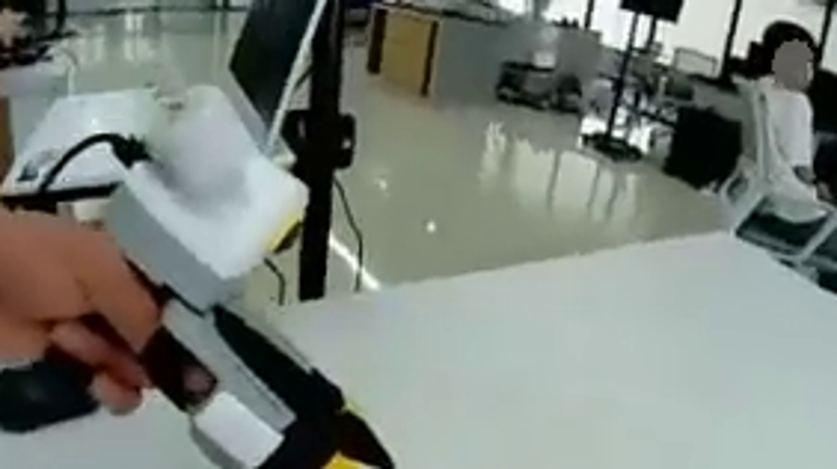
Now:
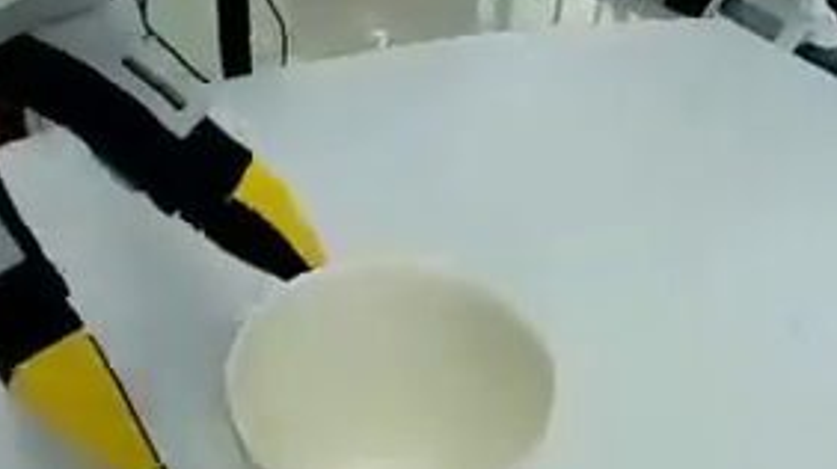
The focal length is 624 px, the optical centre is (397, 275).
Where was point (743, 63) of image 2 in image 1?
[752, 286]
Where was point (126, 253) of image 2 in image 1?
out of view
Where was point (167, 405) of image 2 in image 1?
out of view
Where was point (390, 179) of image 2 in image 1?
[477, 416]
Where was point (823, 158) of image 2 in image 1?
[807, 376]
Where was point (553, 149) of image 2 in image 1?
[596, 387]
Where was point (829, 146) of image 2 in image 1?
[812, 363]
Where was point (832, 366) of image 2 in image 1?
out of view
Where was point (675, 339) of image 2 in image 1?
out of view
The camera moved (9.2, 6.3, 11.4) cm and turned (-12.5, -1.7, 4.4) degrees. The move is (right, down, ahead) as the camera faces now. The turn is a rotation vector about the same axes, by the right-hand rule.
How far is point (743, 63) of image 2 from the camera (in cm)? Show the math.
Match in image 1: (752, 286)
Lens distortion: too large to triangulate
Depth ≈ 70.9 cm
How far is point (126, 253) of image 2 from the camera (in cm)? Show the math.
Match in image 1: out of view, so can't triangulate
Depth ≈ 33.6 cm
